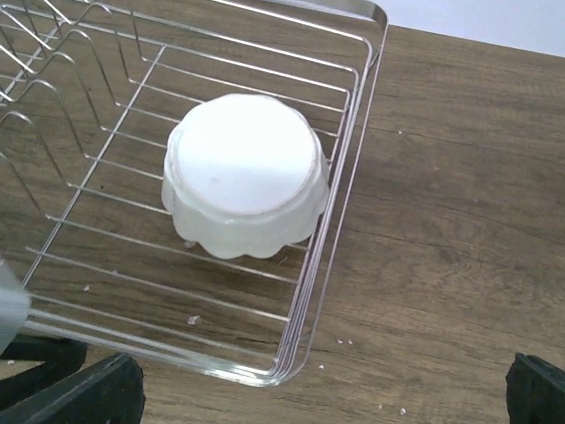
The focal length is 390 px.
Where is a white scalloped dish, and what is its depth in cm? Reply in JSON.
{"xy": [245, 189], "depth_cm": 28.1}
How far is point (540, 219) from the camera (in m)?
0.384
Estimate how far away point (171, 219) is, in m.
0.344
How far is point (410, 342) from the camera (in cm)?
32.0
